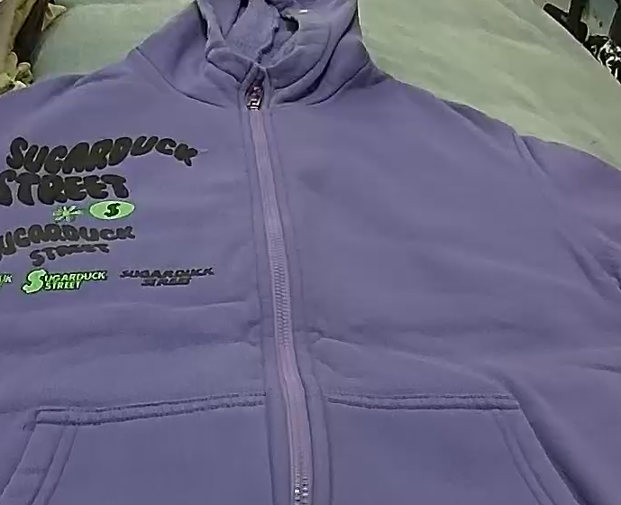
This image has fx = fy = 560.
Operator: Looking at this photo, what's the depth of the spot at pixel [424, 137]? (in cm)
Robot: Close to 45.4 cm.
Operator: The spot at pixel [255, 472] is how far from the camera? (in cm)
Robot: It's about 21.0 cm away.
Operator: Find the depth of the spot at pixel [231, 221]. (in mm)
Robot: Roughly 342 mm.
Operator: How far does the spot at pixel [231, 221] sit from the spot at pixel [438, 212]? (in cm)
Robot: Approximately 14.4 cm.
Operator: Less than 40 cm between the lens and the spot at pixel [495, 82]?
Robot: nope
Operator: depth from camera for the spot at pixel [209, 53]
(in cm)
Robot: It's roughly 47.8 cm from the lens.
